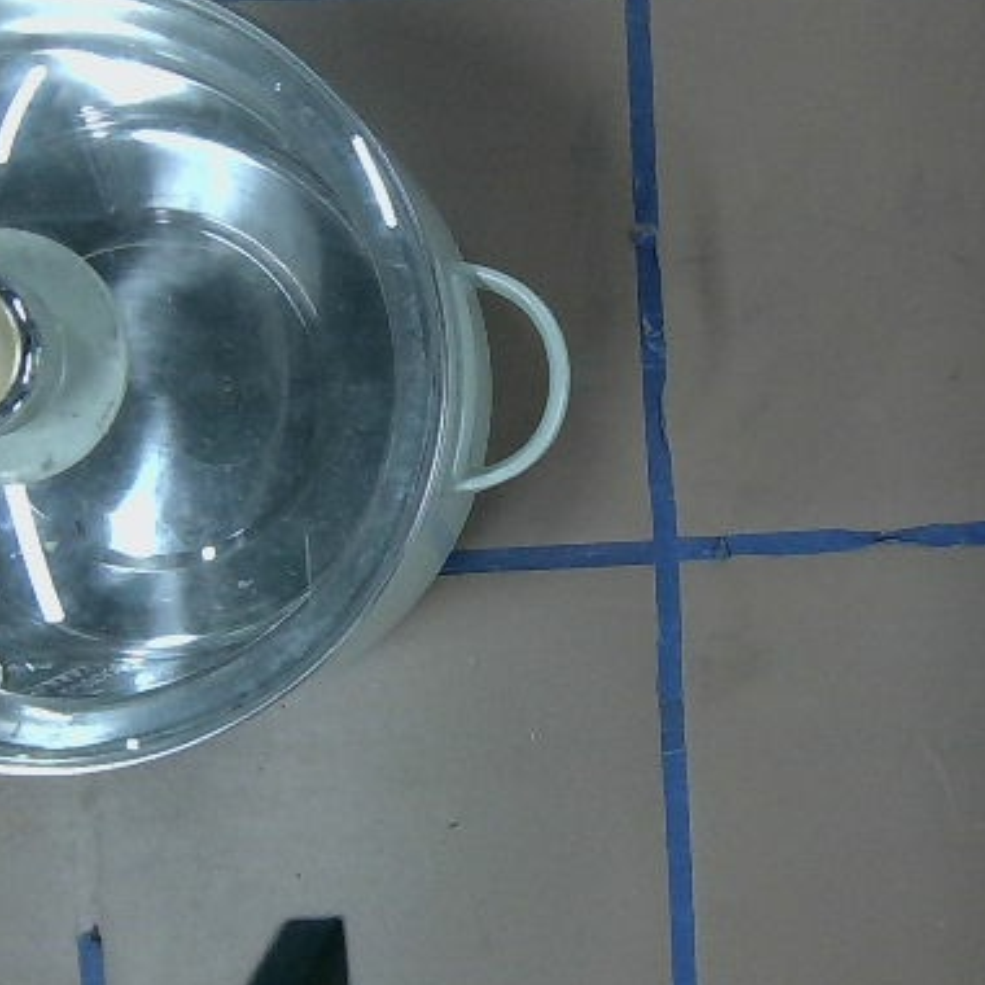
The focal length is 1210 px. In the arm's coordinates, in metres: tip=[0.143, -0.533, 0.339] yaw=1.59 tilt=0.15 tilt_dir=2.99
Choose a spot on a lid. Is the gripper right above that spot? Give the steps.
Lid: at (226, 527)
Going straight down, the gripper lands at: (630, 667)
Error right in the image ≈ -0.145 m
Error up in the image ≈ 0.061 m
Image right, in the arm's axes = (cos(yaw), sin(yaw)) = (cos(1.59), sin(1.59)) = (-0.019, 1.000)
Image up, in the arm's axes = (-sin(yaw), cos(yaw)) = (-1.000, -0.019)
Move = error right × image right + error up × image up = -0.145 × (-0.019, 1.000) + 0.061 × (-1.000, -0.019) = (-0.058, -0.146) m
New position = tip + move = (0.143, -0.533) + (-0.058, -0.146) = (0.085, -0.679) m
Length of the move = √((-0.058)² + (-0.146)²) = 0.157 m
Lined up (within 0.02 m)? 0.157 ≥ 0.02, so no
